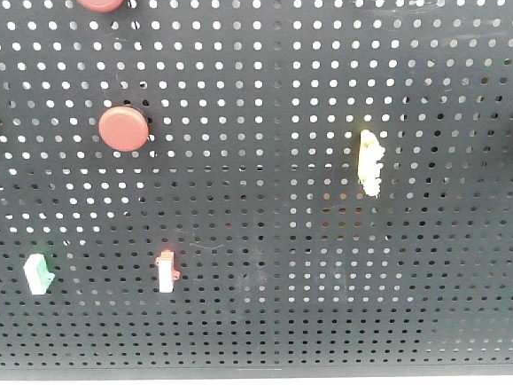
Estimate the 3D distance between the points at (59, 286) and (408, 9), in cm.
42.8
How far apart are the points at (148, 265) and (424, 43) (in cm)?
33.5
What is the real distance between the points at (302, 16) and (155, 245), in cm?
25.8
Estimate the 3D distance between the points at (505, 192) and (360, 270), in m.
0.159
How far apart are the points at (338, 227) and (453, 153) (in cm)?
12.7
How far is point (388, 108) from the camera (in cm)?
37.6
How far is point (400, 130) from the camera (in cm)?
38.6
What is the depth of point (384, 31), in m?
0.348
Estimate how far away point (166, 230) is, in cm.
42.5
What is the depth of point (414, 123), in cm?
38.5
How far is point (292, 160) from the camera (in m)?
0.398
